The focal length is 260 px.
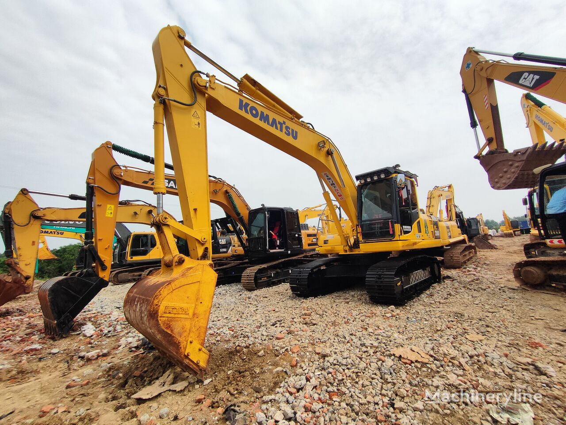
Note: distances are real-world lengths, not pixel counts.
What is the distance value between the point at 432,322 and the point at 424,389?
1.81 metres

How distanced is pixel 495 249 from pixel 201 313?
18944 millimetres

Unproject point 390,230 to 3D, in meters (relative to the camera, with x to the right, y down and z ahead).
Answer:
(2.20, 0.37, 5.40)

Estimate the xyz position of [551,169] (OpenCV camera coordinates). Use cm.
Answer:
(487, -77, 479)

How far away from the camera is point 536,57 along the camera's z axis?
452 centimetres

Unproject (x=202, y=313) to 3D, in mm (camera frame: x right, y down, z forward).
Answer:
(-823, 1037, 2713)

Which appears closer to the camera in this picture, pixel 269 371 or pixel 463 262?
pixel 269 371

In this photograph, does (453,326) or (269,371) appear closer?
(269,371)

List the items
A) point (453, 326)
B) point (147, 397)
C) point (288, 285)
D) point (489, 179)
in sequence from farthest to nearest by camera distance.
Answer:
point (288, 285) > point (489, 179) > point (453, 326) > point (147, 397)

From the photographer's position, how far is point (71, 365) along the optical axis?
141 inches

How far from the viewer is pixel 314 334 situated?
3684mm

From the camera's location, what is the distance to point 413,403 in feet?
7.00

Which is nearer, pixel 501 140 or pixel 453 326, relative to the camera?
pixel 453 326

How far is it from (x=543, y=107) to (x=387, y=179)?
6048mm

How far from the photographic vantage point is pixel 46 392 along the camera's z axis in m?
2.83

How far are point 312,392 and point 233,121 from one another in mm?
4112

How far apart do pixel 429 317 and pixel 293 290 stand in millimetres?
2859

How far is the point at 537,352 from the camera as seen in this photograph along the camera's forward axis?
2.80 m

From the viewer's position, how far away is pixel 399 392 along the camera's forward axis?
2.27 meters

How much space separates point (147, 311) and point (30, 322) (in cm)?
620

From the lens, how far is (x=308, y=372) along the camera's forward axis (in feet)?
8.86

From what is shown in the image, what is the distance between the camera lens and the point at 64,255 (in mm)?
18469

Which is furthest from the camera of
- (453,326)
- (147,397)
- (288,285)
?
(288,285)
